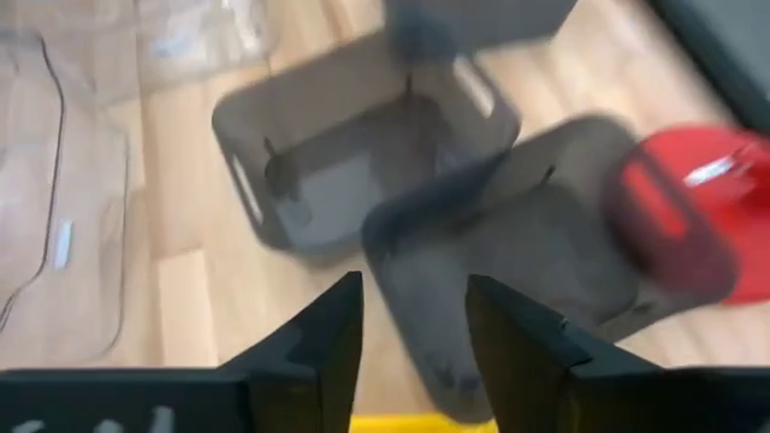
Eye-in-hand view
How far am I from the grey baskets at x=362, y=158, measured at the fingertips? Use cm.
Something like 25.9 cm.
